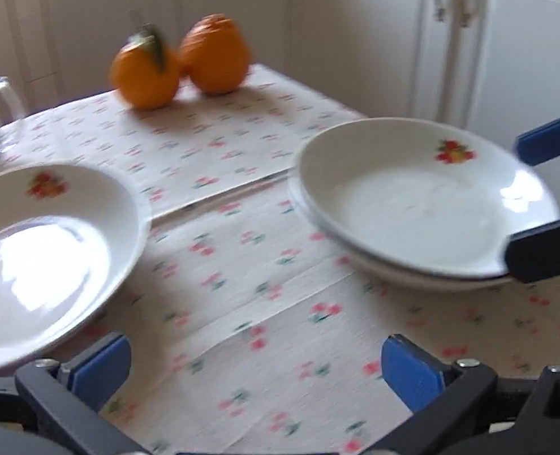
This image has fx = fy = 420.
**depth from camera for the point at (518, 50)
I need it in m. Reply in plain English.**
Measured from the camera, the point at (518, 50) is 0.703 m away.

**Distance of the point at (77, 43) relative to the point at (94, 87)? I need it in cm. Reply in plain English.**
Going straight from the point at (94, 87) to the point at (77, 43) covers 14.0 cm.

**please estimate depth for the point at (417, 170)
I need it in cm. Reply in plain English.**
Relative to the camera, the point at (417, 170) sits at a depth of 31.3 cm.

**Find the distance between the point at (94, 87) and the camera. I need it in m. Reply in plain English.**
Looking through the camera, the point at (94, 87) is about 1.048 m away.

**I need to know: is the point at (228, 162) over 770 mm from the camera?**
No.

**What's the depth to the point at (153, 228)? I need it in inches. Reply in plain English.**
The point at (153, 228) lies at roughly 10.7 in from the camera.

